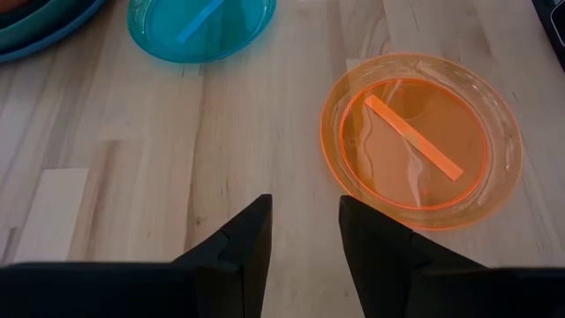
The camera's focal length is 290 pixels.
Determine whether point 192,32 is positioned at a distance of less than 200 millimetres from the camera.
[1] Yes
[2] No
2
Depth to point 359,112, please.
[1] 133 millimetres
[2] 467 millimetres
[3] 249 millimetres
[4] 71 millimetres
3
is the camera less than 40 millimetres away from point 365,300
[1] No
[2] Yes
1
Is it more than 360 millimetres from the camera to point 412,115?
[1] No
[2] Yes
1
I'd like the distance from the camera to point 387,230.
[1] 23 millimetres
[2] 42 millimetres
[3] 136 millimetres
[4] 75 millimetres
4
